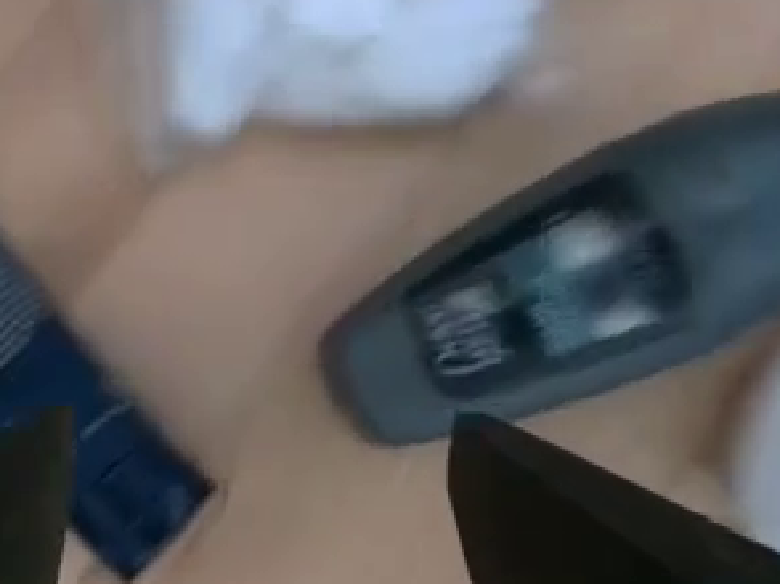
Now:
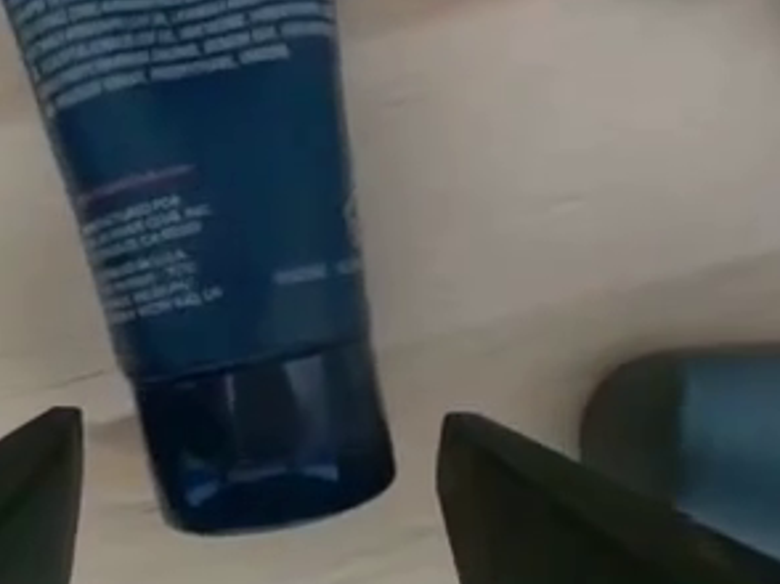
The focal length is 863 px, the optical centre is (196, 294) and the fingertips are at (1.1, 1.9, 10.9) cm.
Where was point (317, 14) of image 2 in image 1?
[35, 312]
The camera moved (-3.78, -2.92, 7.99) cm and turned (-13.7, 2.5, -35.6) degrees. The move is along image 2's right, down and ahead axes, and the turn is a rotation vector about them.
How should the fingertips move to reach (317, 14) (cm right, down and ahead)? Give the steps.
In image 1: (35, 312)
Lens distortion: small
Corrected for the turn = (35, 312) rotated by (13.7, -2.5, 35.6) degrees = (76, 0)
Disparity in x = 76 − 317 = -241 px
Pixels from centre = 76 − 196 = -120 px
Depth = (focal length × move right − pixels from centre × move ahead) / disparity = (863 × (-3.78) − (-120) × 7.99) / (-241) = (-3262.14 − (-958.8)) / (-241) = -2303.34 / (-241) = 9.6 cm
Right of the camera = (x − centre x) × depth / focal length = (317 − 196) × 9.6 / 863 = 1.3 cm
Down from the camera = (y − centre y) × depth / focal length = (14 − 294) × 9.6 / 863 = -3.1 cm
From the fingertips = (right, down, depth) − fingertips = (1.3, -3.1, 9.6) − (1.1, 1.9, 10.9) = (0.2, -5.0, -1.3) cm
Would closing now pinch that exact spot? no
